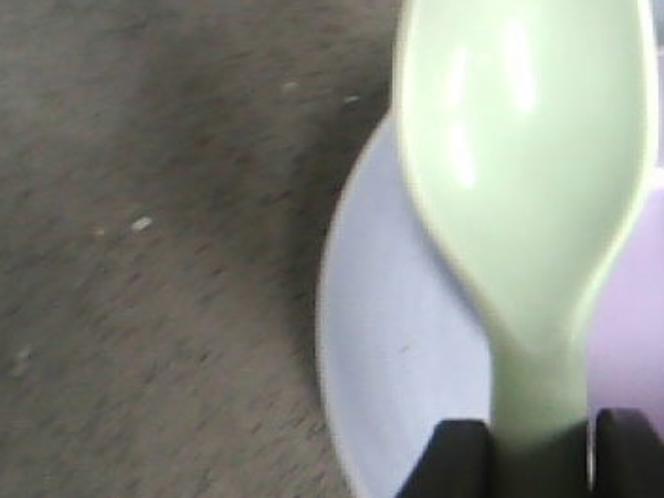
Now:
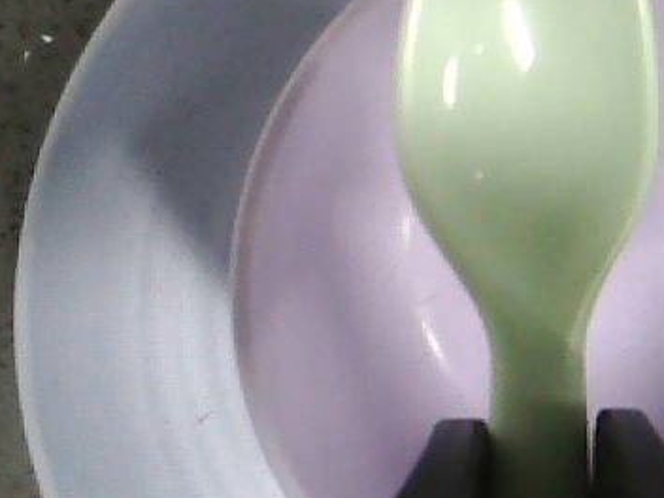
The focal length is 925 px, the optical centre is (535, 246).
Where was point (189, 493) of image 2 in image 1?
[394, 390]
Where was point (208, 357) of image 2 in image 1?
[418, 305]
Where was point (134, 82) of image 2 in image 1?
hidden
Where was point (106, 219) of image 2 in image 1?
[381, 202]
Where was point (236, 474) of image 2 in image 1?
[423, 386]
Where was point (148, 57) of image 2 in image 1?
hidden
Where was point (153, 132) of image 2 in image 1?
hidden
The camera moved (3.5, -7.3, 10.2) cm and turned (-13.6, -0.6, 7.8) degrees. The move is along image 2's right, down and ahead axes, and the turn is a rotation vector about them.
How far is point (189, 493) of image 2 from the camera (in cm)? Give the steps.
Same point in image 1: (394, 390)
Lens distortion: small
Corrected for the turn = (394, 390) rotated by (13.6, 0.6, -7.8) degrees = (411, 187)
Shift in y = 187 − 493 = -306 px
Pixels from centre = 187 − 246 = -59 px
Depth = (focal length × move down − pixels from centre × move ahead) ÷ shift = (925 × (-7.3) − (-59) × 10.2) ÷ (-306) = (-6752.5 − (-601.8)) ÷ (-306) = -6150.7 ÷ (-306) = 20.1 cm
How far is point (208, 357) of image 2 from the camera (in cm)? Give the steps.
Same point in image 1: (418, 305)
Lens distortion: small
Corrected for the turn = (418, 305) rotated by (13.6, 0.6, -7.8) degrees = (421, 99)
Shift in y = 99 − 357 = -258 px
Pixels from centre = 99 − 246 = -147 px
Depth = (focal length × move down − pixels from centre × move ahead) ÷ shift = (925 × (-7.3) − (-147) × 10.2) ÷ (-258) = (-6752.5 − (-1499.4)) ÷ (-258) = -5253.1 ÷ (-258) = 20.4 cm
